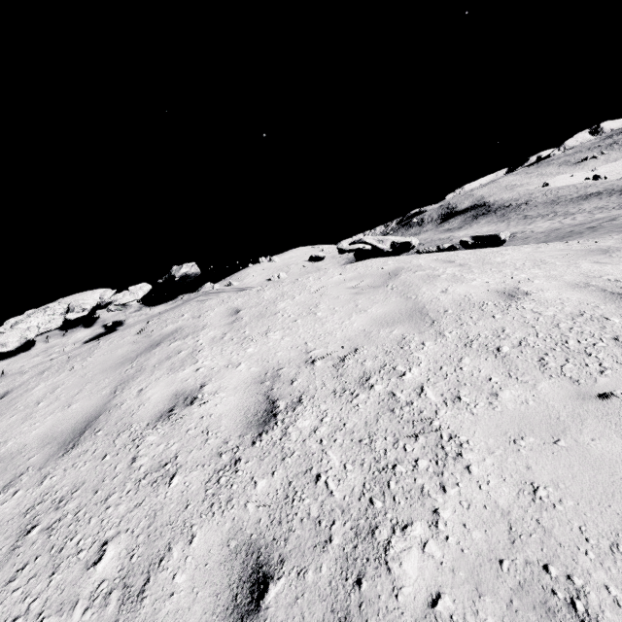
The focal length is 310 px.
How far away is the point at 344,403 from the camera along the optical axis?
2.80m

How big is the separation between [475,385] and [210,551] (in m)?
2.23

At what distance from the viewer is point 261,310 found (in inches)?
212

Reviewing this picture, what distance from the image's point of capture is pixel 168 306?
956 centimetres

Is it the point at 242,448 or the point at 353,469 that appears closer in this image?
the point at 353,469

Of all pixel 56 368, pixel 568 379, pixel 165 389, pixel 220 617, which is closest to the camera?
pixel 220 617

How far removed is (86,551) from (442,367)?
303cm

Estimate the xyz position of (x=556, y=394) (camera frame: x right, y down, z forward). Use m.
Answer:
(1.74, 0.59, 2.21)

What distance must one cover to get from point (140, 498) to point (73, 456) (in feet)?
4.10

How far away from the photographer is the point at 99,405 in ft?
12.5

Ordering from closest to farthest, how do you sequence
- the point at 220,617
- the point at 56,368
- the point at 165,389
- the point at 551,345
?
1. the point at 220,617
2. the point at 551,345
3. the point at 165,389
4. the point at 56,368

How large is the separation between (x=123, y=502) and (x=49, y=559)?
1.64ft

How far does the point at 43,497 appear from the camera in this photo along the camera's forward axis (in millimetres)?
2695

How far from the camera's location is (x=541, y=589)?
1331 millimetres

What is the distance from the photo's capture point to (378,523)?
1.78 m

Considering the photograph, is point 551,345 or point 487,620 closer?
point 487,620

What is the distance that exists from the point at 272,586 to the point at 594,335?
9.98ft

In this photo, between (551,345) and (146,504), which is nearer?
(146,504)

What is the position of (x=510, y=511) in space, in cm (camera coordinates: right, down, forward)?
(105, 105, 163)

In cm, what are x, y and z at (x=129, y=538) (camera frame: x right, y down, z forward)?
(-123, 155, 211)

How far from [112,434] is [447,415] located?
10.6 ft

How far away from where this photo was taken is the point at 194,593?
1734mm

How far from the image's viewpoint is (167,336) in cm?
518
